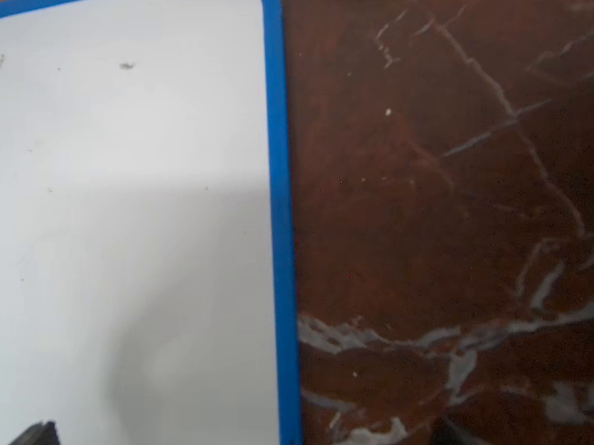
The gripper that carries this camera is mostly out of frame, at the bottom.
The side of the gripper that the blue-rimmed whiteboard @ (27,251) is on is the left.
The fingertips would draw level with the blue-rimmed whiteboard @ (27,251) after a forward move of 5.0 centimeters.
